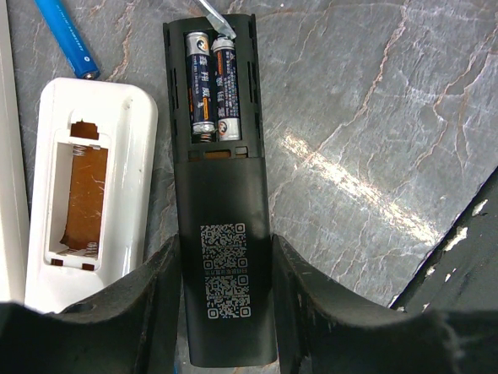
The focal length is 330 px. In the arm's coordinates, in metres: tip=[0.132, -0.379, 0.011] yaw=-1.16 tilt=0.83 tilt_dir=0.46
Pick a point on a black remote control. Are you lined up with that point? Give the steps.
Black remote control: at (223, 194)
Going straight down, the gripper lands at: (227, 246)
Error right in the image ≈ -0.001 m
Error up in the image ≈ 0.023 m
Image right, in the arm's axes = (cos(yaw), sin(yaw)) = (cos(-1.16), sin(-1.16)) = (0.399, -0.917)
Image up, in the arm's axes = (-sin(yaw), cos(yaw)) = (0.917, 0.399)
Move = error right · image right + error up · image up = -0.001 · (0.399, -0.917) + 0.023 · (0.917, 0.399) = (0.021, 0.010) m
Goal = tip + move = (0.132, -0.379) + (0.021, 0.010) = (0.153, -0.369) m
Length of the move = √(0.021² + 0.010²) = 0.023 m
Lined up (within 0.02 m)? 0.023 ≥ 0.02, so no
